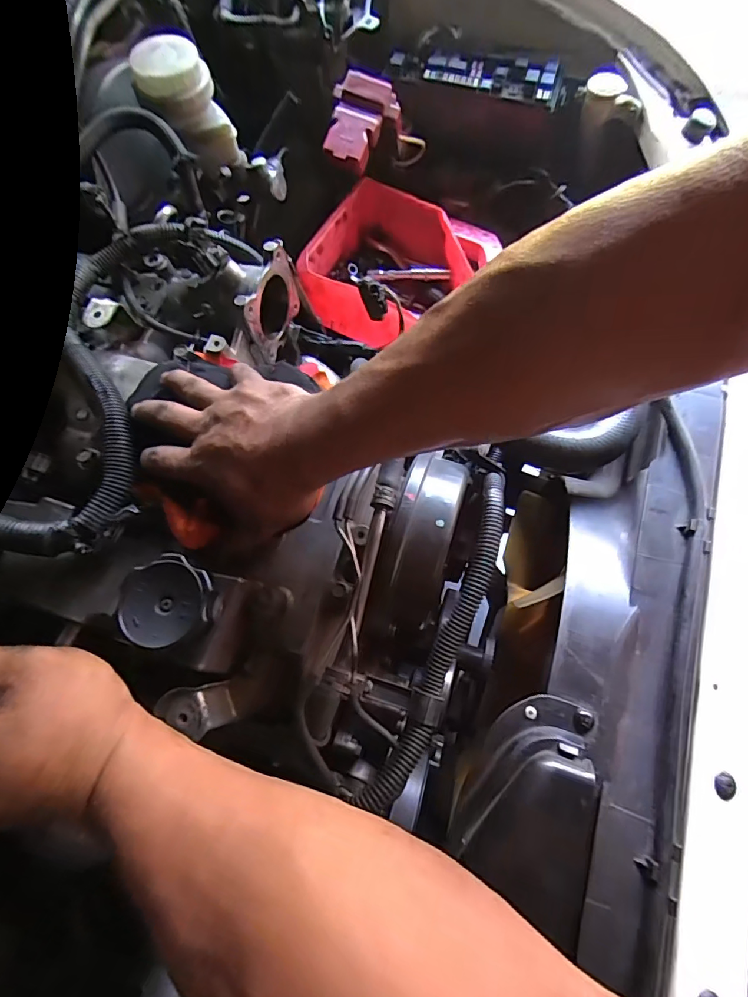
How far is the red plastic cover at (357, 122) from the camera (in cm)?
53.9
